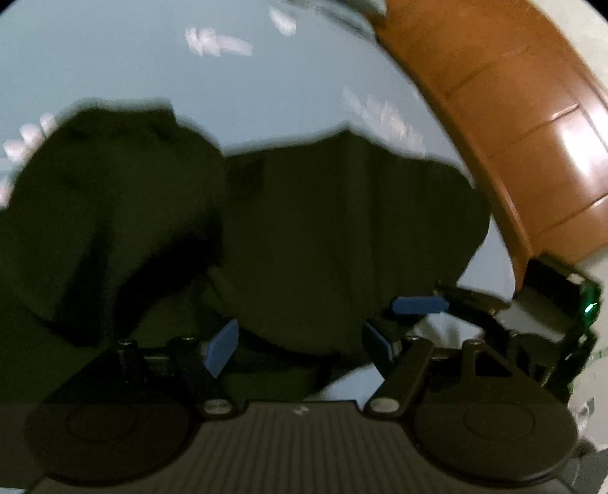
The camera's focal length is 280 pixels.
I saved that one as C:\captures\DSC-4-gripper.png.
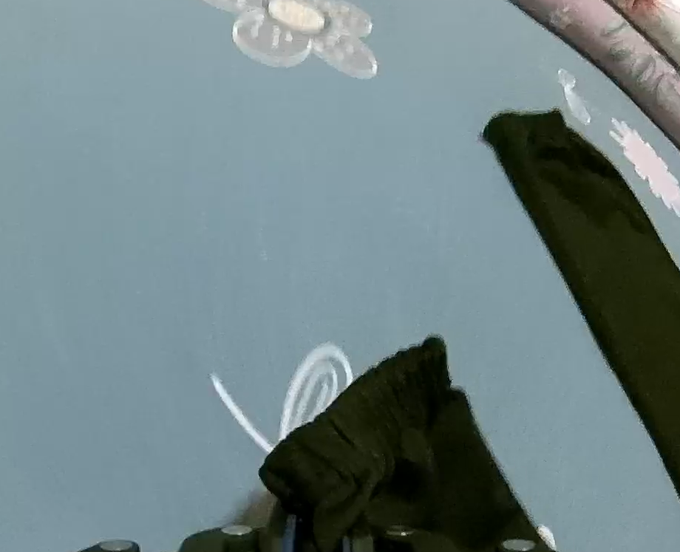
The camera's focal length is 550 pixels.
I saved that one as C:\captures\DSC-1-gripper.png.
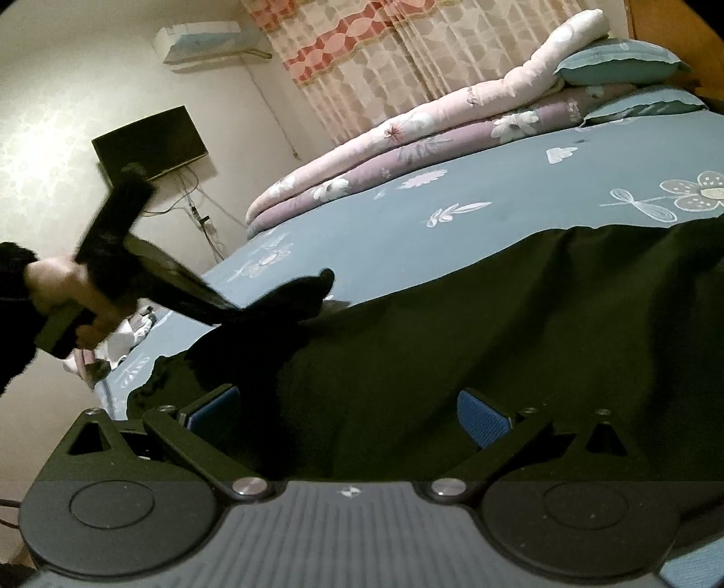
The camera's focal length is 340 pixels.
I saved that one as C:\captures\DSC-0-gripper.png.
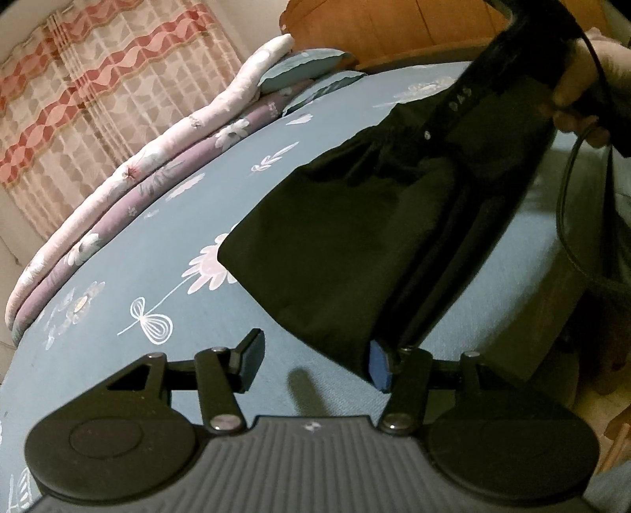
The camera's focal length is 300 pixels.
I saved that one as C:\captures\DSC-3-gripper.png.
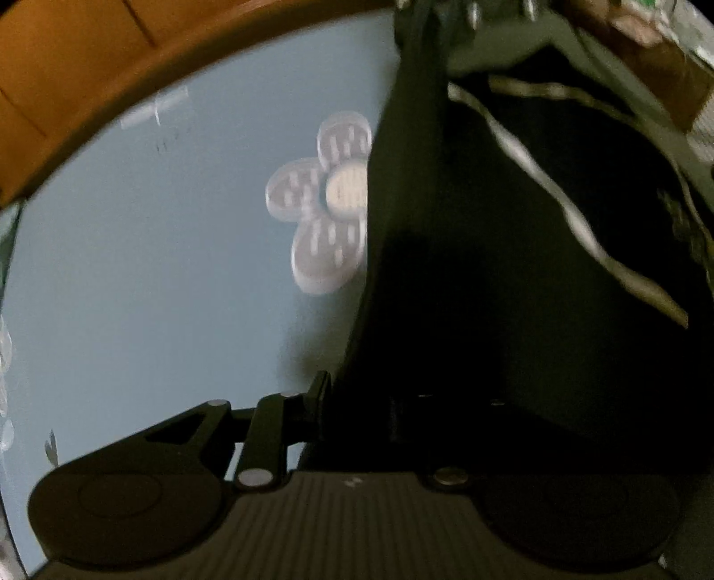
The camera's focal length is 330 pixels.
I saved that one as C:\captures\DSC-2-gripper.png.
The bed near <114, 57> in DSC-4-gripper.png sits 22.1 centimeters from the camera.
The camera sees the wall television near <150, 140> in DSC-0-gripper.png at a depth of 163.4 centimeters.
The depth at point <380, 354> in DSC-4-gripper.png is 10.7 centimeters.
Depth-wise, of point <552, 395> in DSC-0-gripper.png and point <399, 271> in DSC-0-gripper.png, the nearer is point <552, 395> in DSC-0-gripper.png.
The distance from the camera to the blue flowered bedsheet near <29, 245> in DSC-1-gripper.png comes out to 21.0 centimeters.
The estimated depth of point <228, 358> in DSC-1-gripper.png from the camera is 22.0 centimeters.
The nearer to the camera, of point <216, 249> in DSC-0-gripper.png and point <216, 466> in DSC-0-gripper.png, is point <216, 466> in DSC-0-gripper.png.
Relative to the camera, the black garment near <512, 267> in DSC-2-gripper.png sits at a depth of 20.5 centimeters.
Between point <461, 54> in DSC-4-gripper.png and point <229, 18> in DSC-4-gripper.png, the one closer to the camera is point <229, 18> in DSC-4-gripper.png.
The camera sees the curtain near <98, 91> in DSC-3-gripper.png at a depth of 160.0 centimeters.
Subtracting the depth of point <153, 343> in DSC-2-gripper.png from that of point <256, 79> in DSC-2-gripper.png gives 7.3 centimeters.
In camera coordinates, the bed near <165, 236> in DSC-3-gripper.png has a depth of 51.3 centimeters.
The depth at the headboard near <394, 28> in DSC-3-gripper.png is 78.9 centimeters.
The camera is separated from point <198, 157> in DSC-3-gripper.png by 99.7 centimeters.
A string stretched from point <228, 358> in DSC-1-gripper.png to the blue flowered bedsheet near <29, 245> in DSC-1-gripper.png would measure 10.0 centimeters.
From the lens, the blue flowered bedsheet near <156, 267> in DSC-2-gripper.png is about 25.8 centimeters away.
